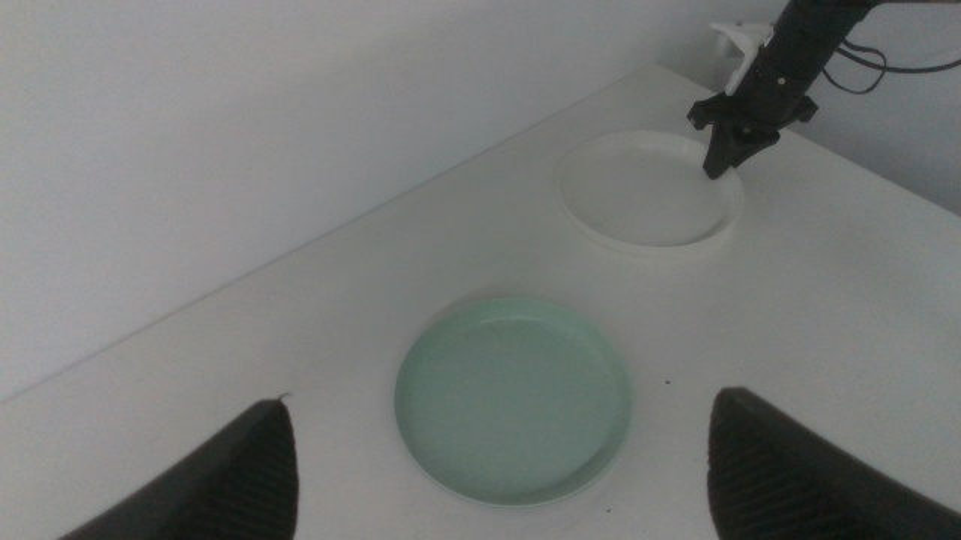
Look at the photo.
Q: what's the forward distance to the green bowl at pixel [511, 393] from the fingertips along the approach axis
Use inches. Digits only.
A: 14.9
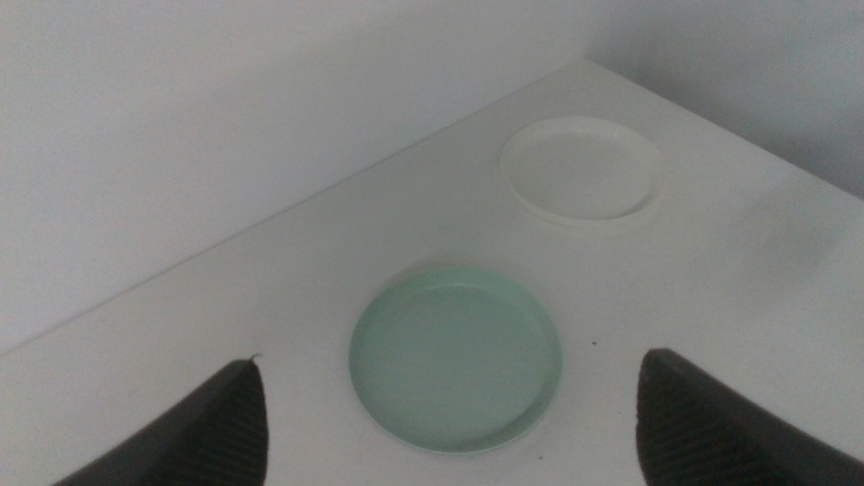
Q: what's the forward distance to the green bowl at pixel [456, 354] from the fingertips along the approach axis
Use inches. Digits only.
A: 14.8
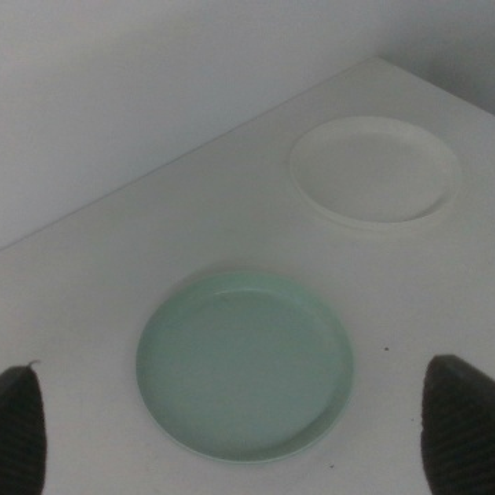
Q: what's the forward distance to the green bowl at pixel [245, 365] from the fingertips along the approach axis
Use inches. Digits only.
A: 14.7
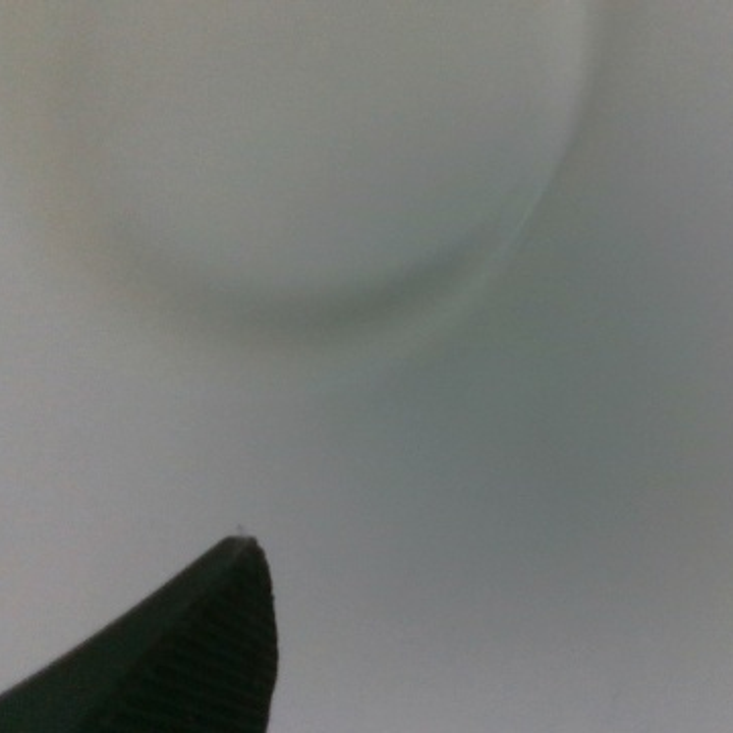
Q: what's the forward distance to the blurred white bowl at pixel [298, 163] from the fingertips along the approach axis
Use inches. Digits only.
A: 7.6
